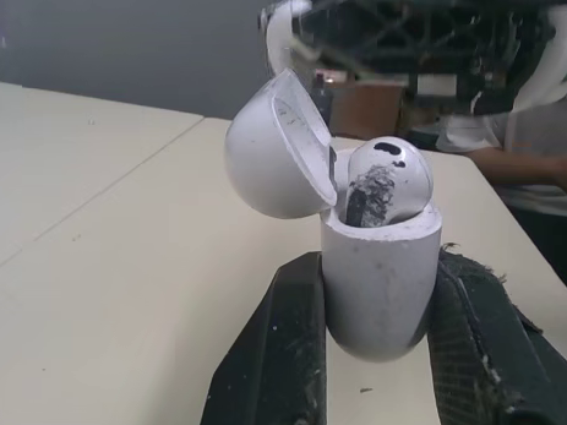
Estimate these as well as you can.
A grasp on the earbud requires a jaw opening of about 0.5 inches.
